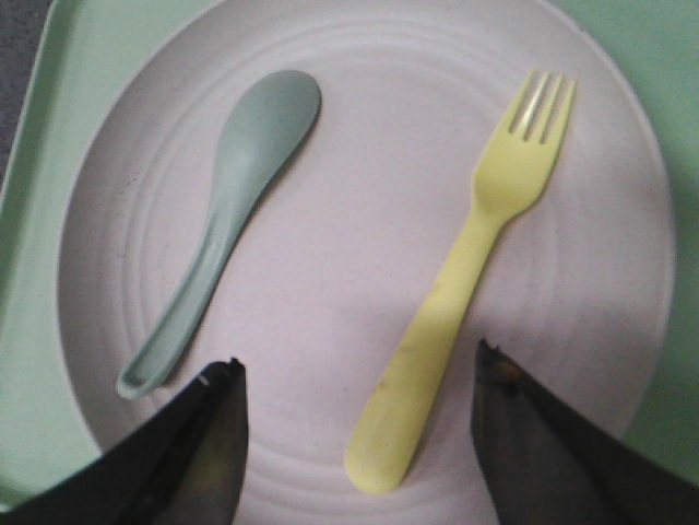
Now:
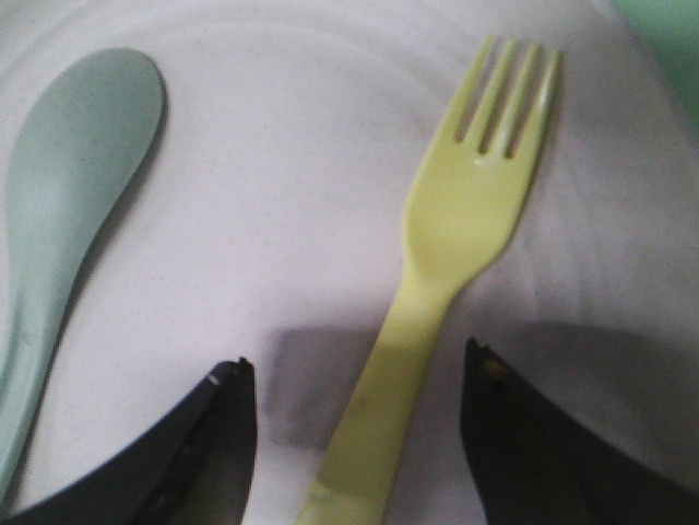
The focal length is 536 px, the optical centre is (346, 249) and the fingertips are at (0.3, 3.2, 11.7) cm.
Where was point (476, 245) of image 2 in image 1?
[519, 196]
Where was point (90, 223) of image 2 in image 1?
[267, 172]
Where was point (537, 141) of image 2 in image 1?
[561, 133]
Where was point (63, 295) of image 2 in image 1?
[243, 216]
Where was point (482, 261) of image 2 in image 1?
[522, 206]
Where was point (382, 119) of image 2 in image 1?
[461, 120]
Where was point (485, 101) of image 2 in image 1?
[528, 109]
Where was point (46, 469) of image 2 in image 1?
[212, 336]
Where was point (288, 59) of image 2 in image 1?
[402, 81]
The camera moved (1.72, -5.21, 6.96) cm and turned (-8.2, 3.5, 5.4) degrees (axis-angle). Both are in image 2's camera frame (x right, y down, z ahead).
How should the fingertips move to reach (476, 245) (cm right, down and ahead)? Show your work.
In image 1: (519, 196)
Lens distortion: small
Corrected for the turn = (519, 196) rotated by (8.2, -3.5, -5.4) degrees = (478, 104)
Disparity in y = 104 - 245 = -141 px
Pixels from centre = 104 - 249 = -145 px
Depth = (focal length * move down - pixels from centre * move ahead) / disparity = (536 * (-5.21) - (-145) * 6.96) / (-141) = (-2792.56 - (-1009.2)) / (-141) = -1783.36 / (-141) = 12.6 cm
Right of the camera = (x - centre x) * depth / focal length = (476 - 346) * 12.6 / 536 = 3.1 cm
Down from the camera = (y - centre y) * depth / focal length = (245 - 249) * 12.6 / 536 = -0.1 cm
From the fingertips = (right, down, depth) - fingertips = (3.1, -0.1, 12.6) - (0.3, 3.2, 11.7) = (2.8, -3.3, 0.9) cm
Between the fingers? no
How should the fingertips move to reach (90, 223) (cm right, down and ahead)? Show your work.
In image 1: (267, 172)
Lens distortion: small
Corrected for the turn = (267, 172) rotated by (8.2, -3.5, -5.4) degrees = (219, 100)
Disparity in x = 219 - 90 = 129 px
Pixels from centre = 219 - 346 = -127 px
Depth = (focal length * move right - pixels from centre * move ahead) / disparity = (536 * 1.72 - (-127) * 6.96) / 129 = (921.92 - (-883.92)) / 129 = 1805.84 / 129 = 14.0 cm
Right of the camera = (x - centre x) * depth / focal length = (90 - 346) * 14.0 / 536 = -6.7 cm
Down from the camera = (y - centre y) * depth / focal length = (223 - 249) * 14.0 / 536 = -0.7 cm
From the fingertips = (right, down, depth) - fingertips = (-6.7, -0.7, 14.0) - (0.3, 3.2, 11.7) = (-7.0, -3.9, 2.3) cm
Between the fingers? no
